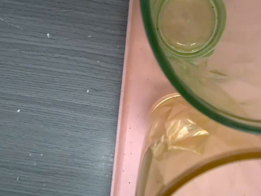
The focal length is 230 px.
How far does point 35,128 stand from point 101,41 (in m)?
0.10

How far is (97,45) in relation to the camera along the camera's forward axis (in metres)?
0.21

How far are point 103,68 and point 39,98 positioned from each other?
2.62 inches

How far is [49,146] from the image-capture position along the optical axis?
0.23 m

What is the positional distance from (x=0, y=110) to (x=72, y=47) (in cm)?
9.0

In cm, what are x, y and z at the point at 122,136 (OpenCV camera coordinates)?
(-0.8, 3.3, 22.1)

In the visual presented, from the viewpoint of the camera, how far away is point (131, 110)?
0.707 feet

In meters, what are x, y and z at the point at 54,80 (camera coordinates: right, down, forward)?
(-0.070, -0.016, 0.214)

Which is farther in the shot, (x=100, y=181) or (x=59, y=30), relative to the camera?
(x=100, y=181)

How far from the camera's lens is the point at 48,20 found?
7.95 inches

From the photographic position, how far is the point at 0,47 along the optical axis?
0.683ft

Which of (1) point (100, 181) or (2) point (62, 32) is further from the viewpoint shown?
(1) point (100, 181)

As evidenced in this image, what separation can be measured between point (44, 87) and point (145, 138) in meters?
0.10

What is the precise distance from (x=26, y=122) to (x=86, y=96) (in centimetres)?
6.4

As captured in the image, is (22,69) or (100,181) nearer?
(22,69)

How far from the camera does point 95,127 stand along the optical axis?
0.22 m

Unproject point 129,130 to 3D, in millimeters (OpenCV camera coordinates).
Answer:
(0, 28, 220)

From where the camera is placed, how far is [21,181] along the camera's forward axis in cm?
23.7

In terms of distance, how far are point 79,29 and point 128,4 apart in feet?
0.16

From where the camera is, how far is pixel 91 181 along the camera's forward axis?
0.23 meters

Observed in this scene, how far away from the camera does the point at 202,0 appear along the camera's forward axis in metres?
0.19
